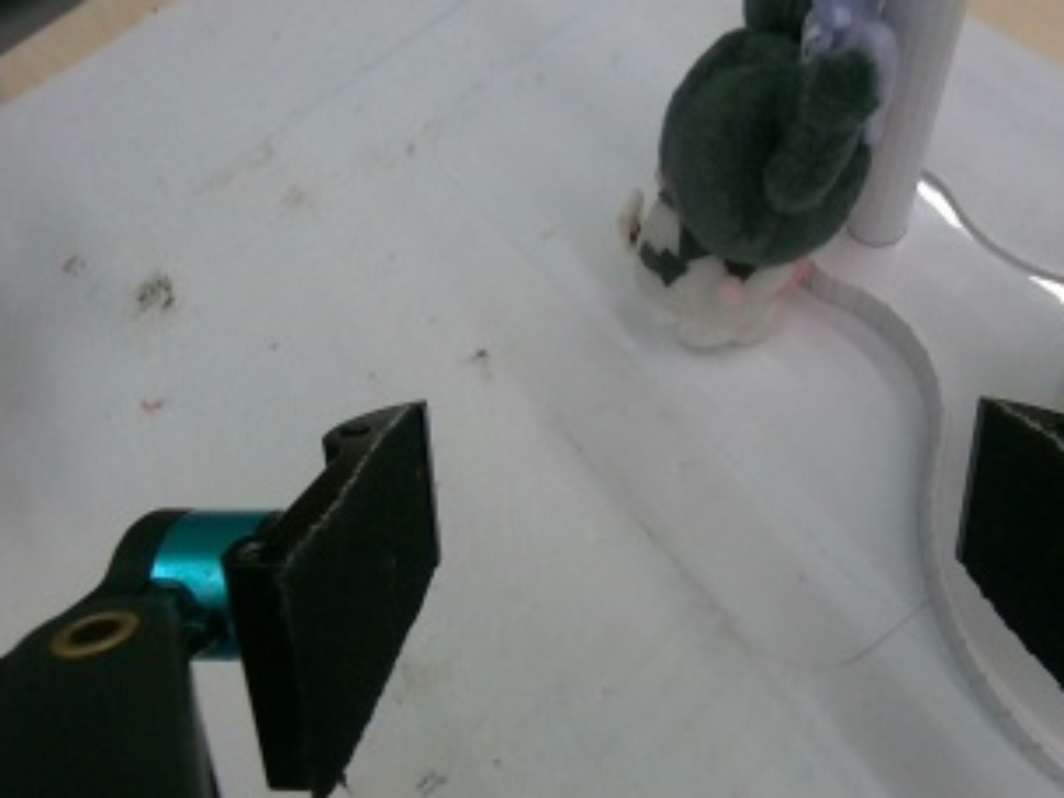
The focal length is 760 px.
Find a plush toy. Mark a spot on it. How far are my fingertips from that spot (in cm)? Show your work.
Where the fingertips would meet: pixel (678, 463), depth ~ 11.2 cm
Plush toy: pixel (771, 127), depth ~ 18.1 cm
Forward = object depth - fingertip depth = 18.1 - 11.2 = 6.9 cm
Right of the fingertips ~ 2.8 cm
Down from the fingertips ~ -7.6 cm
Distance = sqrt(forward**2 + right**2 + down**2) = sqrt(6.9**2 + 2.8**2 + (-7.6)**2) = 10.6 cm
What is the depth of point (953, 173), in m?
0.276
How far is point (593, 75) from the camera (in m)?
0.330
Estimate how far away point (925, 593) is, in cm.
22.6
